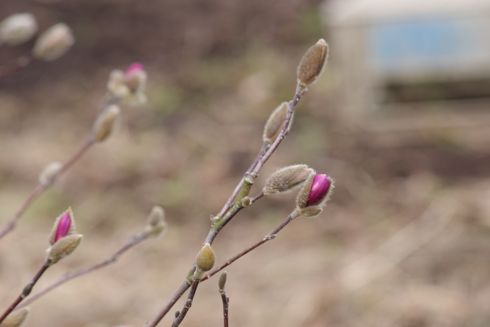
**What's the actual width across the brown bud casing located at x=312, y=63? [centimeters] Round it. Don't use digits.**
One centimetre

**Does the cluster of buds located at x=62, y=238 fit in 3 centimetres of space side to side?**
Yes

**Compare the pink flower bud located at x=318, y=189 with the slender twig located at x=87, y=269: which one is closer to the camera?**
The pink flower bud

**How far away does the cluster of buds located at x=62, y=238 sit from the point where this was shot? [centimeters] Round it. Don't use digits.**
Thirty-one centimetres

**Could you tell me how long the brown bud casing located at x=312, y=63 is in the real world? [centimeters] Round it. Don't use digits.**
Two centimetres

